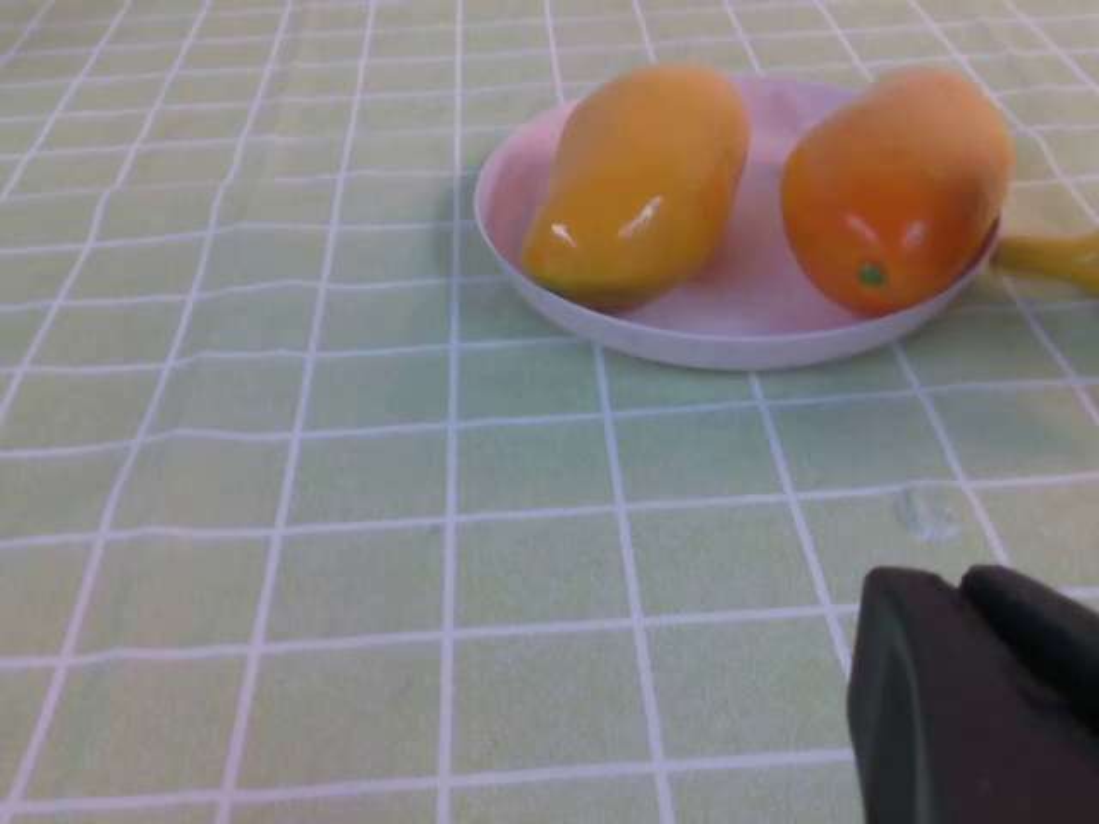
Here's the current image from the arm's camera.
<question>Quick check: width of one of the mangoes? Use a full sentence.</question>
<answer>The true width of one of the mangoes is 6 centimeters.</answer>
